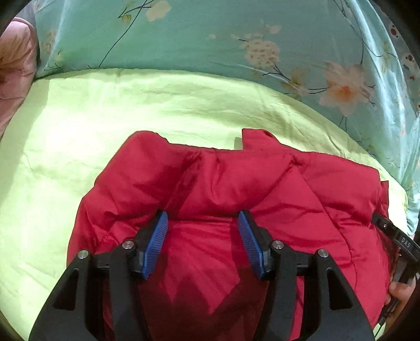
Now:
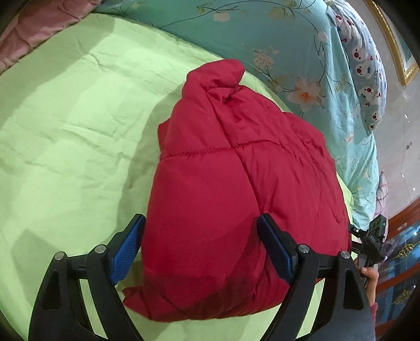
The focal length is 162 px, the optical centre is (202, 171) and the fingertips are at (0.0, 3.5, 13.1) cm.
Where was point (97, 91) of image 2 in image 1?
[31, 217]
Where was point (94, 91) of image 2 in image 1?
[30, 215]
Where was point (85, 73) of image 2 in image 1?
[23, 185]
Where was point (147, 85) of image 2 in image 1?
[75, 186]
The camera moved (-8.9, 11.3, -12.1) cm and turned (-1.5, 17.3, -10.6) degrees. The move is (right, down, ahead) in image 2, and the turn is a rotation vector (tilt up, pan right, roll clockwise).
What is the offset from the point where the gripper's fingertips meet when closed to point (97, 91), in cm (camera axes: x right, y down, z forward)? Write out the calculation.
Same point in image 1: (31, 217)
Lens distortion: too large to triangulate
Depth by eye ≈ 15.7 cm
Right of the camera ≈ -13.4 cm
Down from the camera ≈ -10.2 cm
Offset = (right, down, depth) − fingertips = (-13.4, -10.2, 15.7) − (0.0, 3.5, 13.1) = (-13.4, -13.7, 2.6) cm
Would the fingertips close on that exact spot? no
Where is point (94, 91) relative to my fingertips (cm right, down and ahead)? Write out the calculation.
Same point in image 1: (30, 215)
Lens distortion: too large to triangulate
Depth by eye ≈ 15.5 cm
Right of the camera ≈ -13.8 cm
Down from the camera ≈ -10.4 cm
Offset = (right, down, depth) − fingertips = (-13.8, -10.4, 15.5) − (0.0, 3.5, 13.1) = (-13.8, -13.9, 2.4) cm
Would the fingertips close on that exact spot? no
